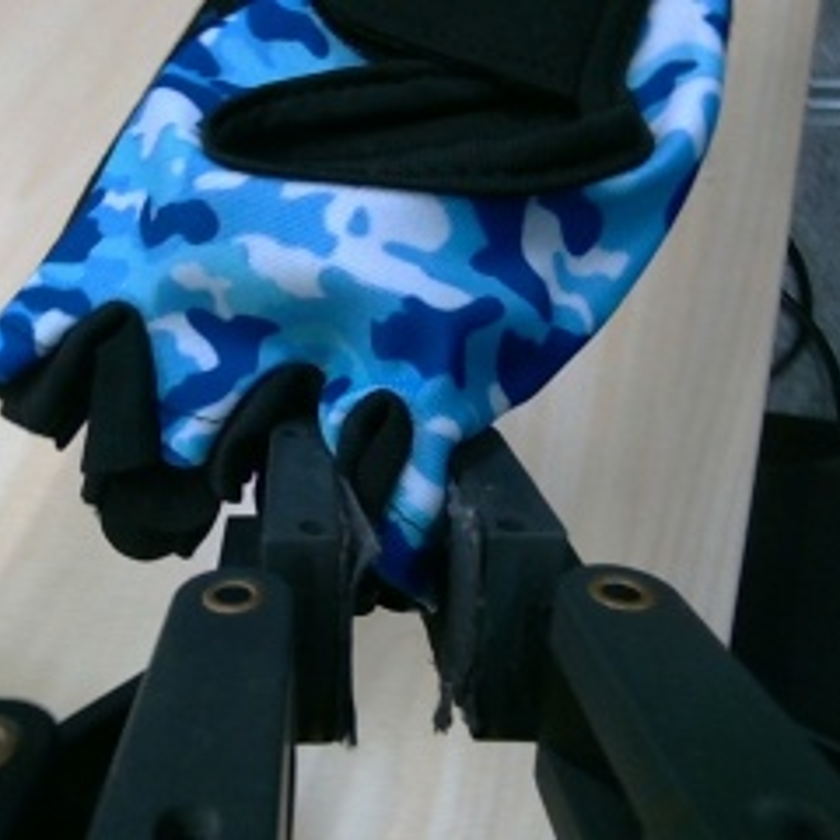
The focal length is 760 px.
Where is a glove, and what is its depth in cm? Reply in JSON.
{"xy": [372, 218], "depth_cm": 8.6}
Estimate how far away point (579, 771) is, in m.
0.070
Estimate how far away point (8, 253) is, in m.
0.268
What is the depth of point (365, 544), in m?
0.085
